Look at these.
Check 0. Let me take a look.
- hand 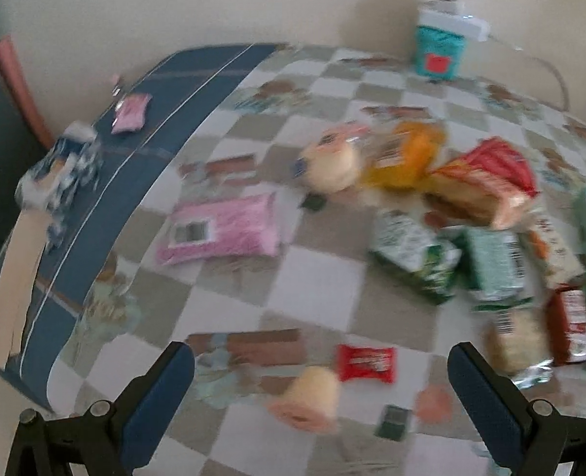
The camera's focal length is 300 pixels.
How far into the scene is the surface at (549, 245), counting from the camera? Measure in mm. 205 mm
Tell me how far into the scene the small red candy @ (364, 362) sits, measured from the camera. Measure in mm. 183 mm
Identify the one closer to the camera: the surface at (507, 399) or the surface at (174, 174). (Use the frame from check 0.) the surface at (507, 399)
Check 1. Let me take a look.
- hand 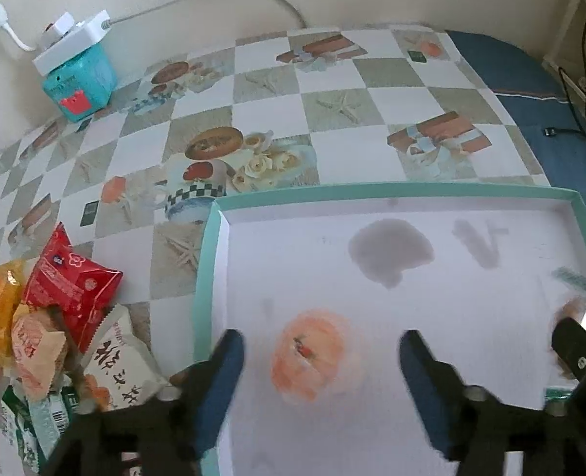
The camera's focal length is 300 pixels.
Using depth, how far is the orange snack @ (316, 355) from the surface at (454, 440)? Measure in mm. 111 mm
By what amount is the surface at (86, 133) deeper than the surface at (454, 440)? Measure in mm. 239 mm
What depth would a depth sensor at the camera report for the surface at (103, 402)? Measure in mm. 142 mm
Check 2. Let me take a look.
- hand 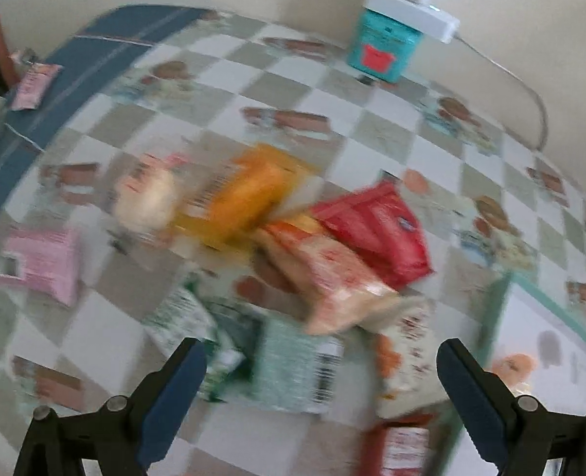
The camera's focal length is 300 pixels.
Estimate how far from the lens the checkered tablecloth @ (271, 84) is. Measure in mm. 319 mm
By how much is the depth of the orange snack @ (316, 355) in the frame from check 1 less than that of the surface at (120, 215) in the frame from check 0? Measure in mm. 138 mm
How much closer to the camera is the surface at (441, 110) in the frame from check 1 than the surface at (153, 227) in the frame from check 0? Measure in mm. 39 mm
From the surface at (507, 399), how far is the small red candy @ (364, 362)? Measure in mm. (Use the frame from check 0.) 132 mm
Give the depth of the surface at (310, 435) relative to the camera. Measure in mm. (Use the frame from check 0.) 166 mm
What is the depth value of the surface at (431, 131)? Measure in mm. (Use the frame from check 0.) 273 mm
